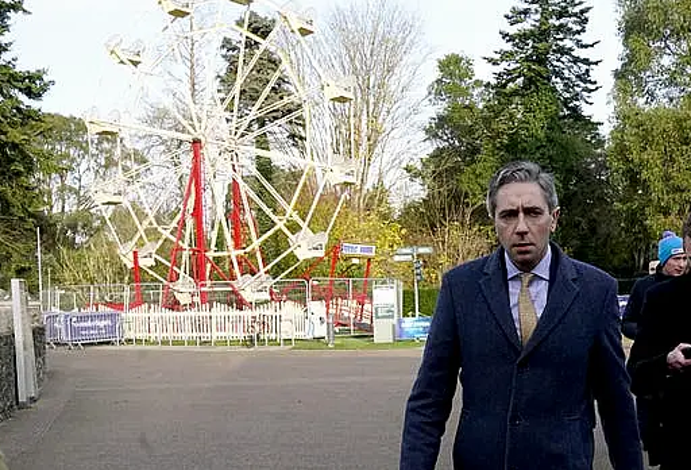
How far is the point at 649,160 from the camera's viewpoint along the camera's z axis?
121 feet

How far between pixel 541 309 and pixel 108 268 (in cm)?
4536

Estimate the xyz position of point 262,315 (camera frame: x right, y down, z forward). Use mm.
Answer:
(-2456, 2378, 31244)

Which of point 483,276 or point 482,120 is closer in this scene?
point 483,276

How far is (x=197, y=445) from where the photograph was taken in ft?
36.5

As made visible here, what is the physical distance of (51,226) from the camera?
4537cm

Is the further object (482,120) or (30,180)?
(482,120)

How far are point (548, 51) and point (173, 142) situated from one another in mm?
22223

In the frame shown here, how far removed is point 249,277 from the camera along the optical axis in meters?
35.4

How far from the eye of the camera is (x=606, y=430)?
3615 mm

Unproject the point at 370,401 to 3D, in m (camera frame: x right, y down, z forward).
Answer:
(0.35, 2.37, 14.95)

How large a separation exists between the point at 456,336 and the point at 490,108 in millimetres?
52949

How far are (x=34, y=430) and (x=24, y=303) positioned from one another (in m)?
2.67

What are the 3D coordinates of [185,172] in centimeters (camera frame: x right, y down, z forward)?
(-594, -233, 3936)

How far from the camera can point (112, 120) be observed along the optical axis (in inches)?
1449

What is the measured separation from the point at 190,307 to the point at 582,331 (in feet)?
109

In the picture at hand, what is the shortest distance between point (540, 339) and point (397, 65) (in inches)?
1677

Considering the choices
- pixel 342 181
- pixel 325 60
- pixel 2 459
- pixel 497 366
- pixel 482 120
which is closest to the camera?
pixel 2 459

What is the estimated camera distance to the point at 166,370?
2192 centimetres

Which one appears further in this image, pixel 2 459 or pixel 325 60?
pixel 325 60

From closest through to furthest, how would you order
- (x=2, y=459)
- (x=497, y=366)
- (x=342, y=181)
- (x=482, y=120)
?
(x=2, y=459) → (x=497, y=366) → (x=342, y=181) → (x=482, y=120)

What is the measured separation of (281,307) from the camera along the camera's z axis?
110ft

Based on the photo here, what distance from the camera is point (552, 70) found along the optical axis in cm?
5645
